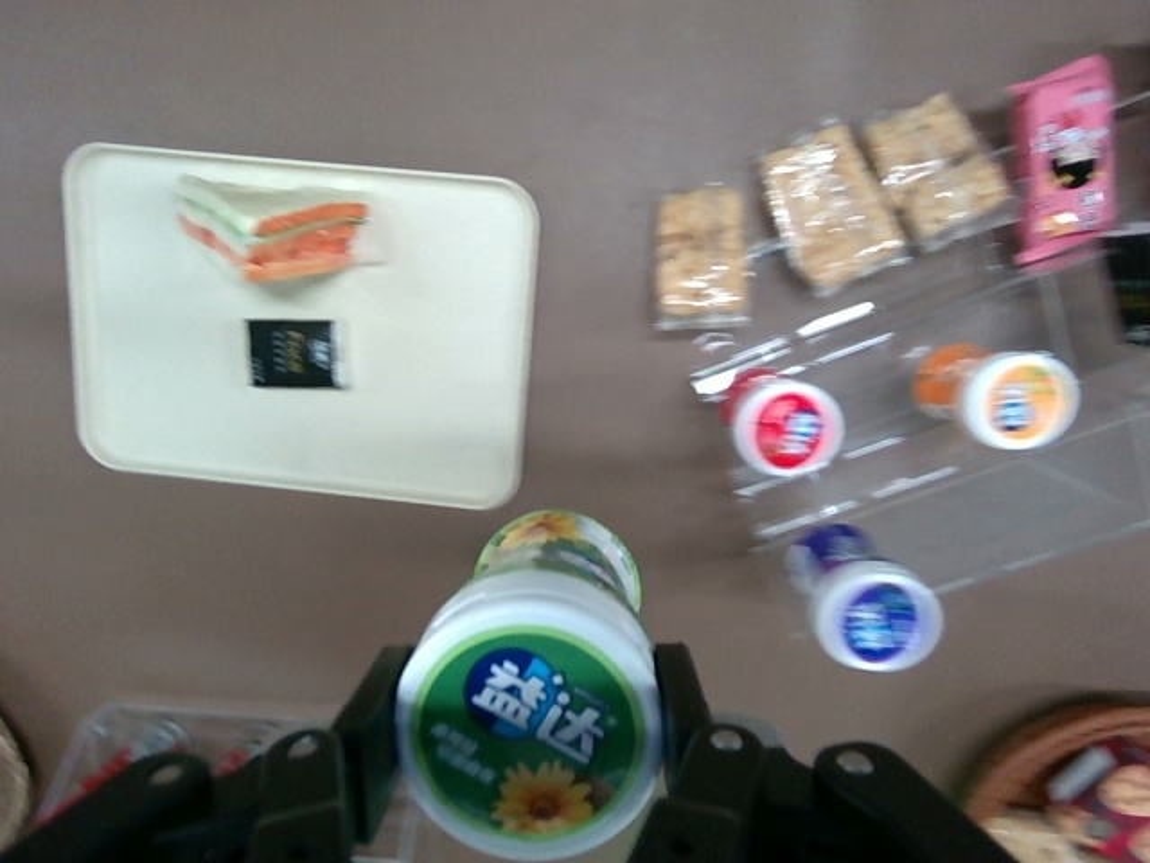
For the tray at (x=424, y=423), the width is 26.7cm.
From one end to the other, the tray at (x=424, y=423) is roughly 38.6cm.
